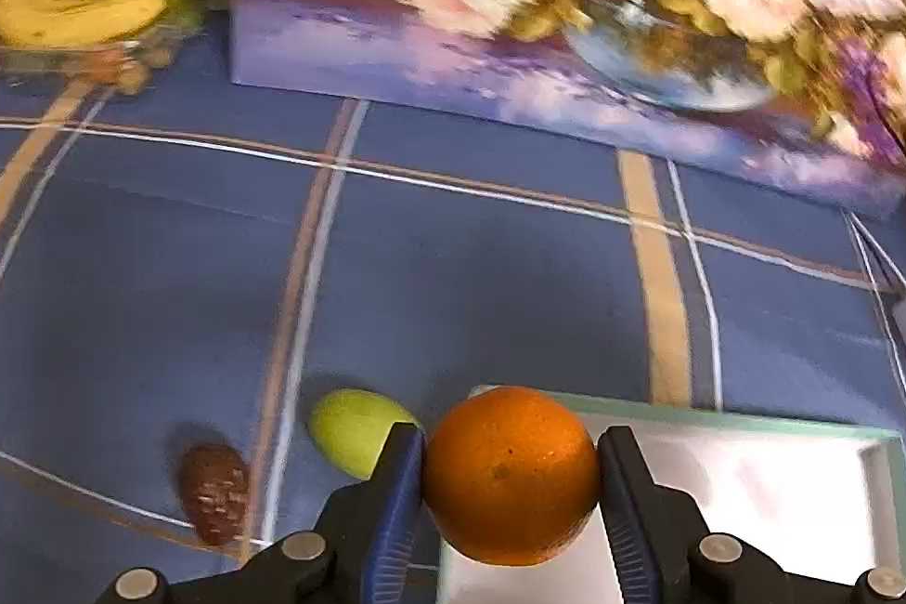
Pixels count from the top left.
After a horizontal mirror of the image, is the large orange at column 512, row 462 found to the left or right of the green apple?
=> left
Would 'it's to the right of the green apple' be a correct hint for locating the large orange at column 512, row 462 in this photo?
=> yes
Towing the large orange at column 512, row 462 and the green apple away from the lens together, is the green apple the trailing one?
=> no
